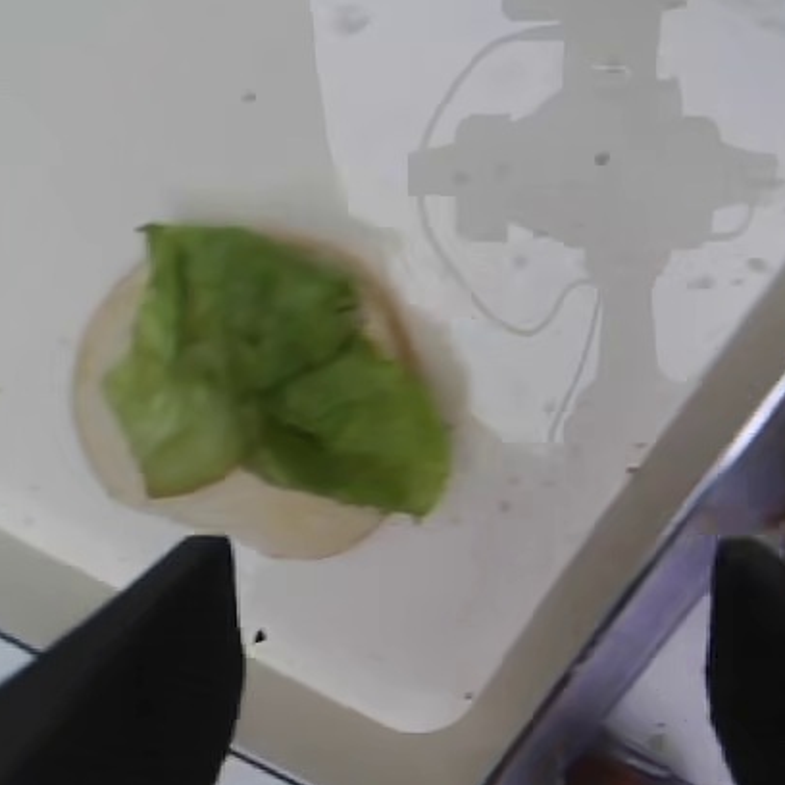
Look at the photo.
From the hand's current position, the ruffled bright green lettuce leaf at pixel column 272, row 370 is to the left.
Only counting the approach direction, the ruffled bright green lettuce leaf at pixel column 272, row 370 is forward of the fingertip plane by 4.0 in.
